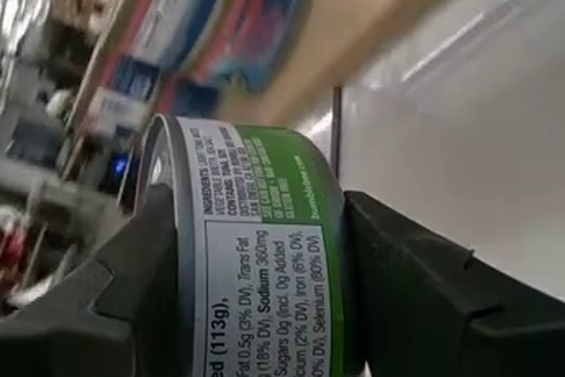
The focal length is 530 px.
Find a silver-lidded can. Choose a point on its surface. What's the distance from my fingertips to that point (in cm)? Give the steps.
Where the fingertips would meet: pixel (263, 212), depth ≈ 10.9 cm
Silver-lidded can: pixel (267, 348), depth ≈ 8.1 cm
Forward = object depth − fingertip depth = 8.1 − 10.9 = -2.8 cm
Right of the fingertips ≈ -0.2 cm
Down from the fingertips ≈ 1.6 cm
Straight-line distance = √(forward² + right² + down²) = √((-2.8)² + (-0.2)² + 1.6²) = 3.2 cm
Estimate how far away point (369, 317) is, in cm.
9.1
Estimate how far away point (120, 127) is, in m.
0.359
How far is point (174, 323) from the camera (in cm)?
7.8
